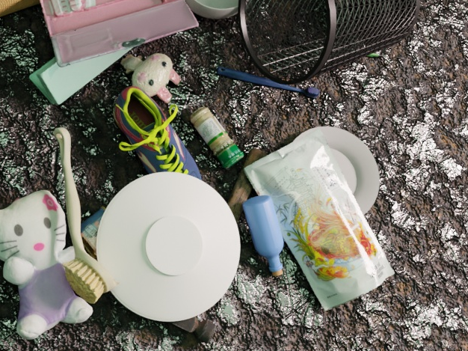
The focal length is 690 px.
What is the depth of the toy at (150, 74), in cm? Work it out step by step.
Edges: (126, 73), (177, 73)
True span across the line of sight ≈ 8.8 cm
Apparent span = 177 − 126 = 51 px
Distance from the camera = focal length × true span ÷ apparent span = 690 × 8.8 ÷ 51 = 119.1 cm
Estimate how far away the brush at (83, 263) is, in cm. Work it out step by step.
Edges: (55, 129), (106, 292)
True span across the line of sight ≈ 25.5 cm
Apparent span = √((106 − 55)² + (292 − 129)²) = 171 px
Distance from the camera = focal length × true span ÷ apparent span = 690 × 25.5 ÷ 171 = 102.9 cm
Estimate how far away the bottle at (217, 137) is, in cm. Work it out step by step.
Edges: (196, 110), (235, 163)
True span across the line of sight ≈ 11.2 cm
Apparent span = √((235 − 196)² + (163 − 110)²) = 66 px
Distance from the camera = focal length × true span ÷ apparent span = 690 × 11.2 ÷ 66 = 117.1 cm
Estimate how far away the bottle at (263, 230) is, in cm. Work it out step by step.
Edges: (255, 196), (278, 275)
True span across the line of sight ≈ 13.3 cm
Apparent span = √((278 − 255)² + (275 − 196)²) = 82 px
Distance from the camera = focal length × true span ÷ apparent span = 690 × 13.3 ÷ 82 = 111.9 cm
